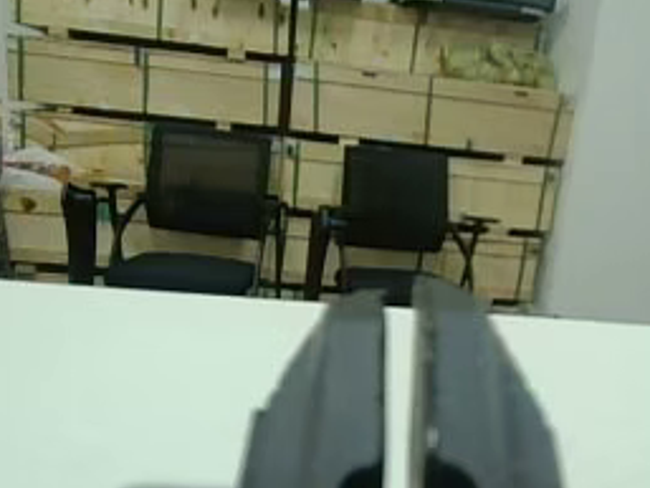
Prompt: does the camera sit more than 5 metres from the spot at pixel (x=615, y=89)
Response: No

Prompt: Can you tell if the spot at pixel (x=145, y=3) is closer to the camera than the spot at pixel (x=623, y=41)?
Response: No

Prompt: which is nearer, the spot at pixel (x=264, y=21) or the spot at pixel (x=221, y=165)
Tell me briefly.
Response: The spot at pixel (x=221, y=165), I think.

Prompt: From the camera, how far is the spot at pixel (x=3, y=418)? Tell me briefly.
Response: Estimated at 0.40 metres.

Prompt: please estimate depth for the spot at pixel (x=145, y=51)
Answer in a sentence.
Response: The spot at pixel (x=145, y=51) sits about 3.25 metres away.

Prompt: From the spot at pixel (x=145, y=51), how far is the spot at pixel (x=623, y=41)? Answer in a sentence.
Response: I'd say 1.86 metres.

